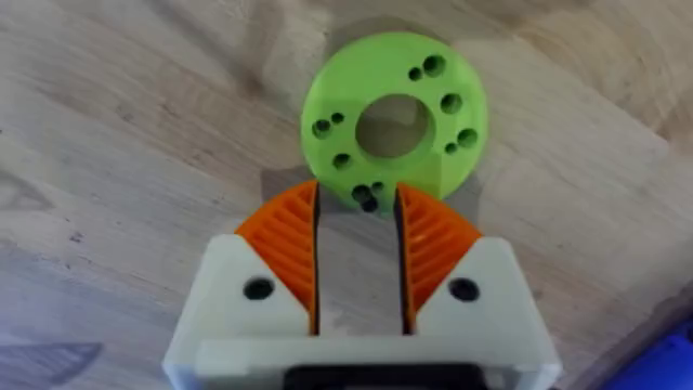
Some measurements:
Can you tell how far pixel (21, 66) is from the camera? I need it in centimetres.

18.8 cm from the camera.

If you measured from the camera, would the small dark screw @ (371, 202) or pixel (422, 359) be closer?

Pixel (422, 359) sits closer.

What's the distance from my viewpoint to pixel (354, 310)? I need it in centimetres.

Close to 25.5 cm.

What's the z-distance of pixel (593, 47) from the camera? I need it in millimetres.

Its depth is about 200 mm.

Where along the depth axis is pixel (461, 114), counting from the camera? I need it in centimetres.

Roughly 18.8 cm from the viewpoint.

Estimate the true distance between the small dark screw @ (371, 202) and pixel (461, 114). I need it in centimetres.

roughly 6.3 cm

